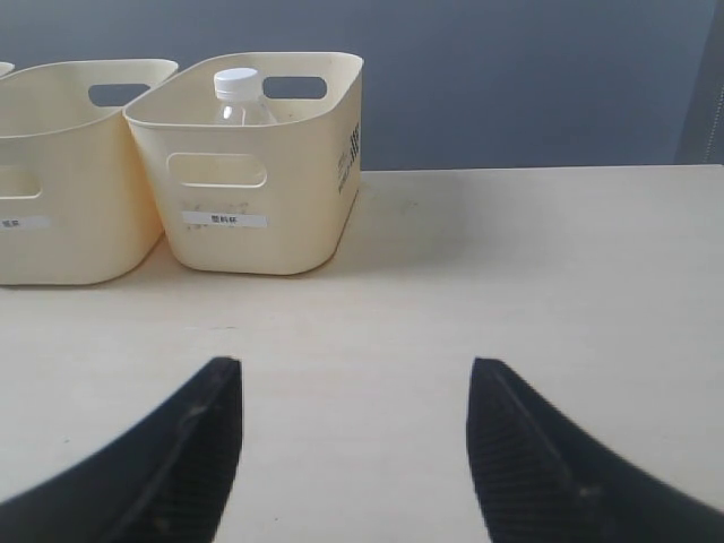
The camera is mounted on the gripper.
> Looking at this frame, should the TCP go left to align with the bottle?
Yes
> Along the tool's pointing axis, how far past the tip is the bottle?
The axial distance from the jaws to the bottle is 15.5 inches.
